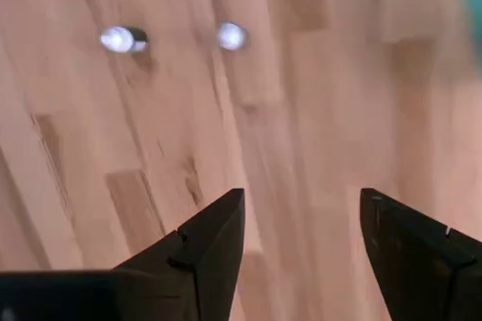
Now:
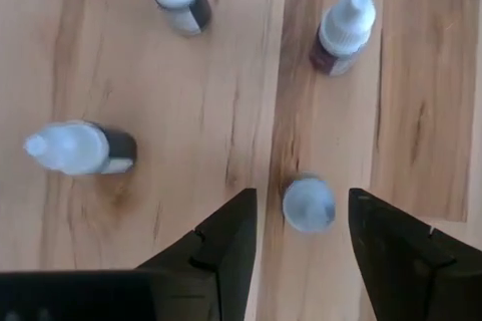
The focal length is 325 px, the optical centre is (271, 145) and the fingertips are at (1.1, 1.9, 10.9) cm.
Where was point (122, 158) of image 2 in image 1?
[141, 41]
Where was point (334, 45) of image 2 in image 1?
out of view
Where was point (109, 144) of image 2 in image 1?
[132, 35]
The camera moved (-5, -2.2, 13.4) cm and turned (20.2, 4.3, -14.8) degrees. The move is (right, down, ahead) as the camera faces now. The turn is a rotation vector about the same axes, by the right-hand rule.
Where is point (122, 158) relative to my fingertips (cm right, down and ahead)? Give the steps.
In image 1: (141, 41)
Lens distortion: small, but the parallax is too slight for a reliable depth
Depth ≈ 12.7 cm
Right of the camera = (x - centre x) * depth / focal length = (122 - 271) * 12.7 / 325 = -5.8 cm
Down from the camera = (y - centre y) * depth / focal length = (158 - 145) * 12.7 / 325 = 0.5 cm
Offset = (right, down, depth) - fingertips = (-5.8, 0.5, 12.7) - (1.1, 1.9, 10.9) = (-6.9, -1.4, 1.8) cm
Between the fingers? no
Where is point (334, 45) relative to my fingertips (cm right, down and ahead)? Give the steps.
In image 1: out of view, so can't triangulate
Depth ≈ 11.2 cm
Right of the camera = (x - centre x) * depth / focal length = (334 - 271) * 11.2 / 325 = 2.2 cm
Down from the camera = (y - centre y) * depth / focal length = (45 - 145) * 11.2 / 325 = -3.4 cm
Offset = (right, down, depth) - fingertips = (2.2, -3.4, 11.2) - (1.1, 1.9, 10.9) = (1.1, -5.3, 0.3) cm
Between the fingers? no
